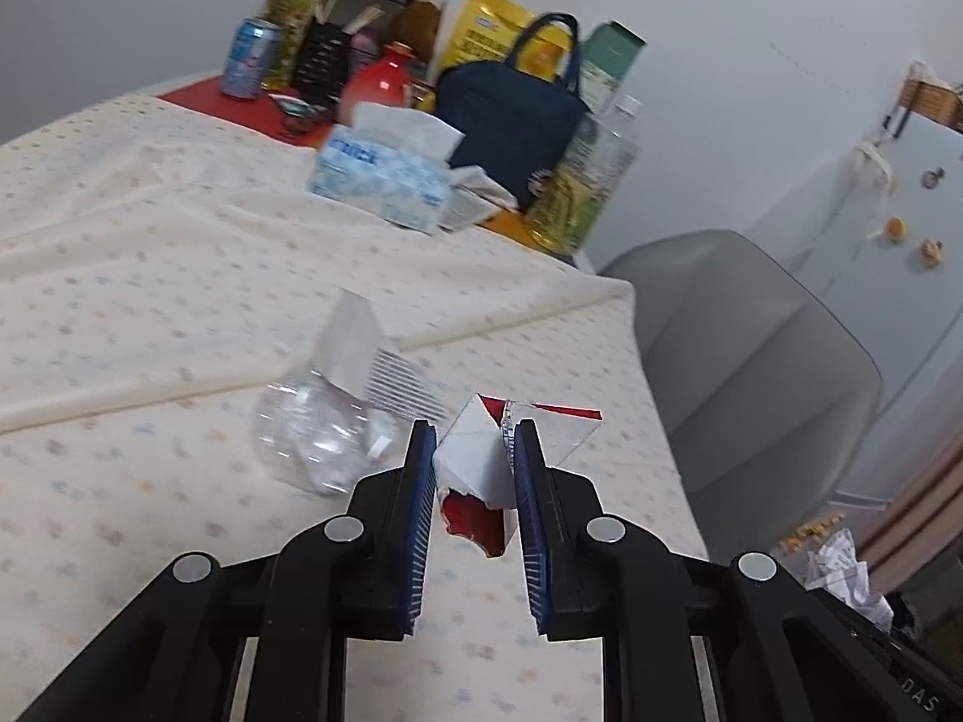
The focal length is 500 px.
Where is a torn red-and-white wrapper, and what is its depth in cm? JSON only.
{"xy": [472, 458], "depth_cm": 12.7}
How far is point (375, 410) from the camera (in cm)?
24.3
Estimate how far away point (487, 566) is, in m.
0.241
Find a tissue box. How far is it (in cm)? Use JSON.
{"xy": [400, 186], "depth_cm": 46.9}
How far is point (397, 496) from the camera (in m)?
0.088
